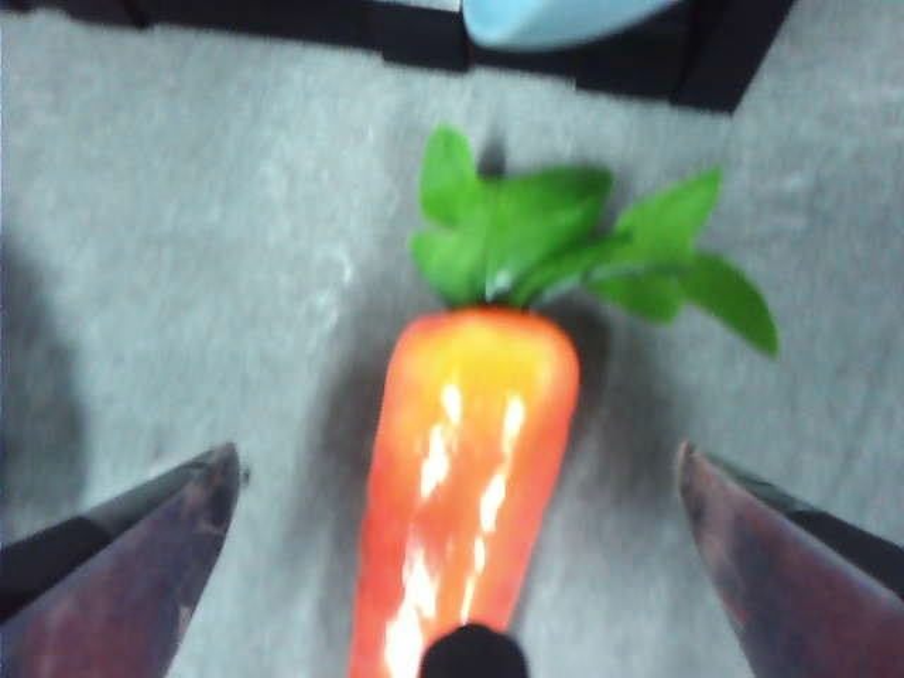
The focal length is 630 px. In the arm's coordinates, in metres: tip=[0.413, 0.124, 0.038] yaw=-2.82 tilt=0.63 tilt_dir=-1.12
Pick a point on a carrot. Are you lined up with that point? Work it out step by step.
Carrot: pixel (466, 482)
Going straight down, the gripper lands at: (462, 460)
Error right in the picture ≈ 0.003 m
Error up in the picture ≈ -0.005 m
Picture right, in the arm's axes = (cos(yaw), sin(yaw)) = (cos(-2.82), sin(-2.82)) = (-0.949, -0.316)
Picture up, in the arm's axes = (-sin(yaw), cos(yaw)) = (0.316, -0.949)
Move = error right × picture right + error up × picture up = 0.003 × (-0.949, -0.316) + (-0.005) × (0.316, -0.949) = (-0.004, 0.004) m
Target = tip + move = (0.413, 0.124) + (-0.004, 0.004) = (0.409, 0.128) m
Distance to move = √((-0.004)² + 0.004²) = 0.006 m
Lined up (within 0.02 m)? 0.006 < 0.02, so yes
